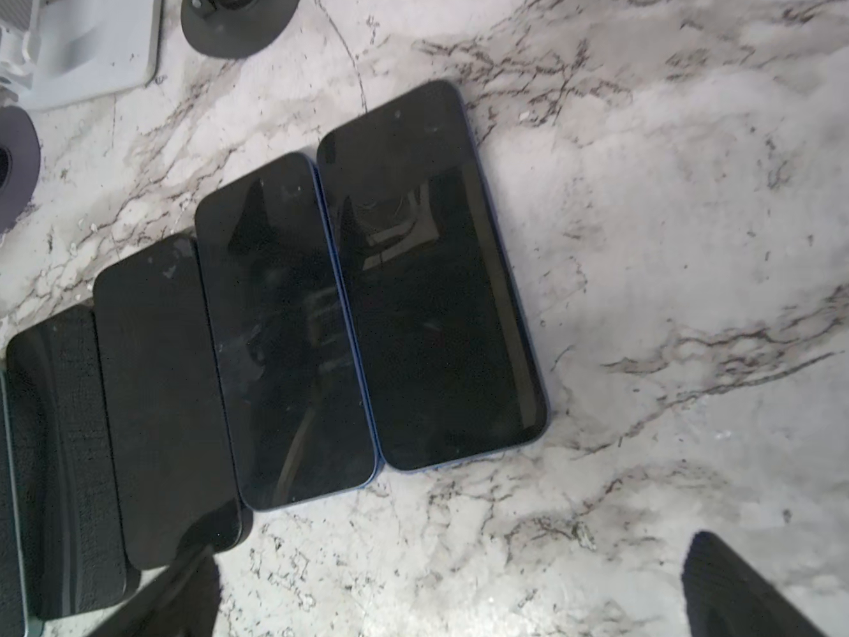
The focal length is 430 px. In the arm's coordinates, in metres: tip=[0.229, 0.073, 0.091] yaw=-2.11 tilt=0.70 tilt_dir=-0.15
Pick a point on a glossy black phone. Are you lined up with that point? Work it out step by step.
Glossy black phone: at (442, 336)
Spot straight below the gripper: (485, 499)
Gap right in the picture ≈ -0.014 m
Gap up in the picture ≈ 0.060 m
Picture right, in the arm's axes = (cos(yaw), sin(yaw)) = (cos(-2.11), sin(-2.11)) = (-0.513, -0.858)
Picture up, in the arm's axes = (-sin(yaw), cos(yaw)) = (0.858, -0.513)
Move = gap right × picture right + gap up × picture up = -0.014 × (-0.513, -0.858) + 0.060 × (0.858, -0.513) = (0.059, -0.019) m
Goal = tip + move = (0.229, 0.073) + (0.059, -0.019) = (0.288, 0.054) m
Distance to move = √(0.059² + (-0.019)²) = 0.062 m
Lined up (within 0.02 m)? 0.062 ≥ 0.02, so no
